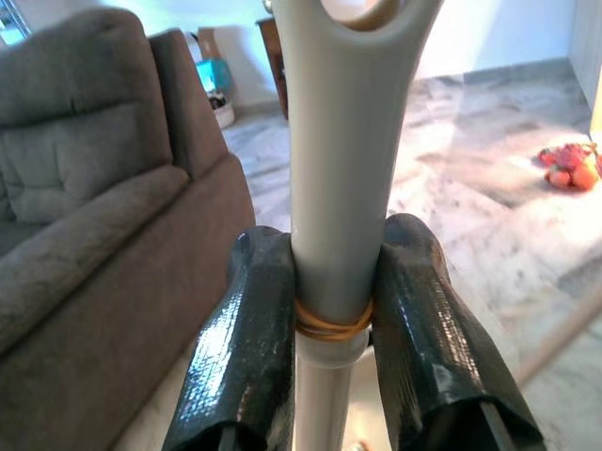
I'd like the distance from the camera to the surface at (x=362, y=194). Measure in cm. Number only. 7.4
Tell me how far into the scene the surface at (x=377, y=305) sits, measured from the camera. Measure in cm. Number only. 7.7
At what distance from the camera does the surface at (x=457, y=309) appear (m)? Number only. 0.065
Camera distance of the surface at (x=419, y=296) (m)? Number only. 0.066
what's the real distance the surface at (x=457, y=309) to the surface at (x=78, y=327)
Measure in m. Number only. 0.911
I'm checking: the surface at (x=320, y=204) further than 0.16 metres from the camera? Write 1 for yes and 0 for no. 0
